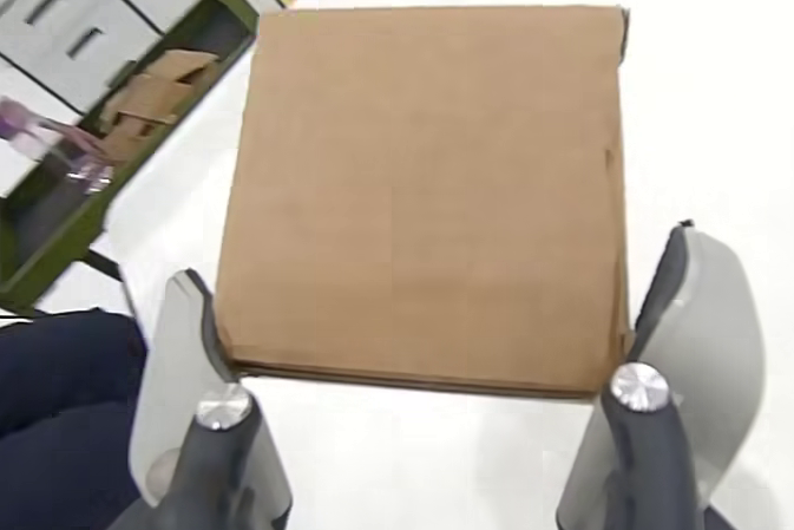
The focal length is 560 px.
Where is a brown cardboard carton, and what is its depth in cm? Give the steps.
Location: (426, 177)
Opposite edges: (228, 203), (624, 203)
Size in the image = 624 − 228 = 396 px
Real size ≈ 8.1 cm
Depth = focal length × real size ÷ size in the image = 560 × 8.1 ÷ 396 = 11.5 cm
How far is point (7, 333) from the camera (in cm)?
65.3
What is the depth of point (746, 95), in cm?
29.0
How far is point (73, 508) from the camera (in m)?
0.569
